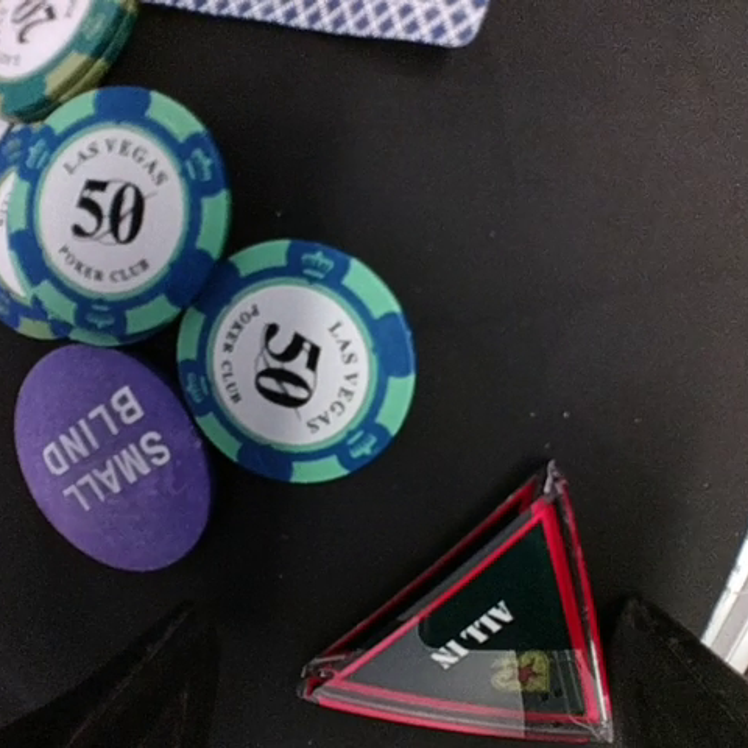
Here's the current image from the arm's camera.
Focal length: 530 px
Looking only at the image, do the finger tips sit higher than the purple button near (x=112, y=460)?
no
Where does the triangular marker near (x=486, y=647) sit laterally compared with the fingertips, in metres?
0.013 to the right
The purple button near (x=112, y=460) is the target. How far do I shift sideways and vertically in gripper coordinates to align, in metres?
0.056 to the left, 0.034 up
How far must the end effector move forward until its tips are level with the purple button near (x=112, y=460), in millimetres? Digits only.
8
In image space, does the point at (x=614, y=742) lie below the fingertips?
yes
